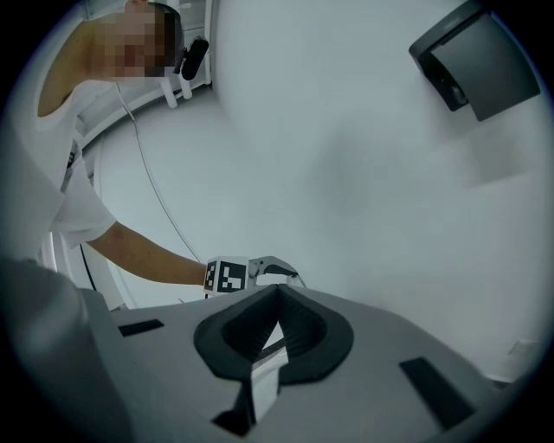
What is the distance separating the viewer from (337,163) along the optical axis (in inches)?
15.09

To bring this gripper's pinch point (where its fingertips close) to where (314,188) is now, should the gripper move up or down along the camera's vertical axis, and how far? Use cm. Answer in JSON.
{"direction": "up", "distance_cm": 19.1}

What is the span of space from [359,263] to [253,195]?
2.755 ft

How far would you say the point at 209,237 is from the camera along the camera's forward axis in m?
0.880

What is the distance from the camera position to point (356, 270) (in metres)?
0.512

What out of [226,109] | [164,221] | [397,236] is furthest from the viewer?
[226,109]

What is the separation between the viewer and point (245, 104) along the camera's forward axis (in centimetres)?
69.0

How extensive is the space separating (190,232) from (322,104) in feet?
3.431

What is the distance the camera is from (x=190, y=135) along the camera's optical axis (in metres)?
0.938

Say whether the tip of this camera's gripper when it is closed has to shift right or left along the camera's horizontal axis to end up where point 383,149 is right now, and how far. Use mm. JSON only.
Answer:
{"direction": "right", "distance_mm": 258}

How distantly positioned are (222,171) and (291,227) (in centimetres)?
70.9

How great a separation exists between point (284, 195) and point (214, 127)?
96.8cm

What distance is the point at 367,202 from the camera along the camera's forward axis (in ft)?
1.147

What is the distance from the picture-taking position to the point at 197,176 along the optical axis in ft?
3.002

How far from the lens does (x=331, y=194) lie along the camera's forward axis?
1.563 ft

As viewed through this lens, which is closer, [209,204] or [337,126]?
[337,126]

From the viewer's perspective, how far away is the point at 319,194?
1.766 feet

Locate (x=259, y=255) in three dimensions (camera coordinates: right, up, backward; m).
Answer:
(-0.142, -0.271, -0.954)

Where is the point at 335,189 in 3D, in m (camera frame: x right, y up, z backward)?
(0.208, 0.109, -0.447)

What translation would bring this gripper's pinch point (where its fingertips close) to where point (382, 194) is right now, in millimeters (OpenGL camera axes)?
(288, 122, -188)

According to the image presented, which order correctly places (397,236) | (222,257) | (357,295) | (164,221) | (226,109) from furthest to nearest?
(226,109) > (164,221) > (357,295) > (397,236) > (222,257)

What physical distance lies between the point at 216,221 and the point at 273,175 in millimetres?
524

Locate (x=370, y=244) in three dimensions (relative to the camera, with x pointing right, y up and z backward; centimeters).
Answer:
(32.2, -8.7, -39.9)

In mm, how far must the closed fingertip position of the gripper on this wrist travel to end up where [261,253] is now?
885

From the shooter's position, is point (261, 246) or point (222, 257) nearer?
point (222, 257)

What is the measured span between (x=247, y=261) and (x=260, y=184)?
88.2cm

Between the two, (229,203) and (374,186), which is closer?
(374,186)
